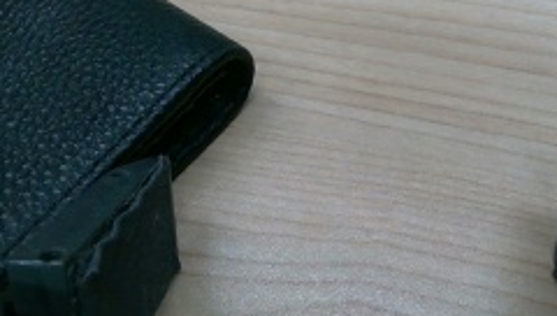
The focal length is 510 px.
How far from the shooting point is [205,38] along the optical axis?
0.107 metres

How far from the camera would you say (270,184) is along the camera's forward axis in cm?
11.0

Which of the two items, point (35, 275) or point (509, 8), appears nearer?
point (35, 275)

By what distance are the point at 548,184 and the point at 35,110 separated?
4.17 inches

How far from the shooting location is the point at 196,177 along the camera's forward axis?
11.2cm

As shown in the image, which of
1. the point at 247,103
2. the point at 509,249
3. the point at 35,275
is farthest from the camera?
the point at 247,103

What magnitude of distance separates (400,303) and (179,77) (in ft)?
0.201

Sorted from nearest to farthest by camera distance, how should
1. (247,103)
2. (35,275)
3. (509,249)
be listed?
(35,275), (509,249), (247,103)

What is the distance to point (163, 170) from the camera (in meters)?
0.091

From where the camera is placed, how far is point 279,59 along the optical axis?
0.414 feet

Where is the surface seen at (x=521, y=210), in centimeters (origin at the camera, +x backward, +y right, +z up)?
(-10.2, 5.1, -1.1)

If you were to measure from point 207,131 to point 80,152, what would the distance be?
2.7cm

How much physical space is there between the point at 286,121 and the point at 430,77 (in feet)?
0.121

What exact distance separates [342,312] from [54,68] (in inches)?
2.96

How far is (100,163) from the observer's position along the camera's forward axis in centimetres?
9.5

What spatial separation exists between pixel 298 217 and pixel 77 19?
0.063 metres

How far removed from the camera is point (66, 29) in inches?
4.34

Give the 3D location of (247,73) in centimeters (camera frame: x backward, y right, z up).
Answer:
(-11.4, -0.7, 1.9)

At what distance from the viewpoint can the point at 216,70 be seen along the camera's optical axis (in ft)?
0.341

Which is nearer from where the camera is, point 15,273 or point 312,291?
point 15,273

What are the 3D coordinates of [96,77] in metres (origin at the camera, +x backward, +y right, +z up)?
(-0.104, -0.036, 0.016)

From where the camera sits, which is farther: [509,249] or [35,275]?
[509,249]

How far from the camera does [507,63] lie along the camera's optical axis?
12.0 centimetres
